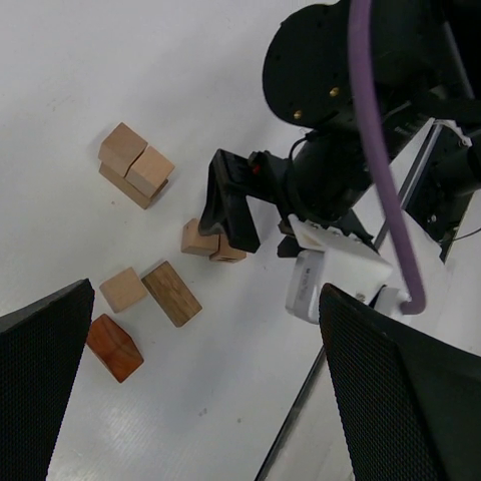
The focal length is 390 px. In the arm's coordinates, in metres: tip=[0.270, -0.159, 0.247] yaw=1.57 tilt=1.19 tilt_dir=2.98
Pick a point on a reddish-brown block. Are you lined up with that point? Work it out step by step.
Reddish-brown block: at (113, 347)
Spot straight below the gripper: (118, 325)
Error right in the image: about -0.004 m
Error up in the image: about -0.020 m
Image right, in the arm's axes = (cos(yaw), sin(yaw)) = (cos(1.57), sin(1.57)) = (0.001, 1.000)
Image up, in the arm's axes = (-sin(yaw), cos(yaw)) = (-1.000, 0.001)
Move = error right * image right + error up * image up = -0.004 * (0.001, 1.000) + (-0.020) * (-1.000, 0.001) = (0.020, -0.004) m
Goal = tip + move = (0.270, -0.159) + (0.020, -0.004) = (0.290, -0.163) m
Length of the move = sqrt(0.020^2 + (-0.004)^2) = 0.02040 m
Lined up (within 0.02 m)? 0.02040 >= 0.02, so no
